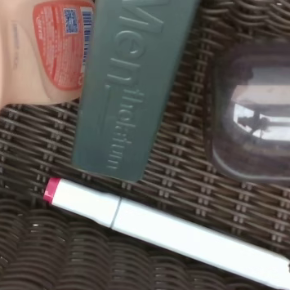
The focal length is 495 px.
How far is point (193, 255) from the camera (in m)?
0.250
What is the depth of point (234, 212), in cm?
26.4
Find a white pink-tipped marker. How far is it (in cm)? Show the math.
Position in the image: (171, 233)
Endpoints: (167, 249), (178, 218)
Span in pixels = sqrt((178 - 167)**2 + (249 - 218)**2) = 33 px
Physical span ~ 1.6 cm
Distance = focal length * physical span / span in pixels = 495 * 1.6 / 33 = 24.0 cm
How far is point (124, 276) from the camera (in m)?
0.228
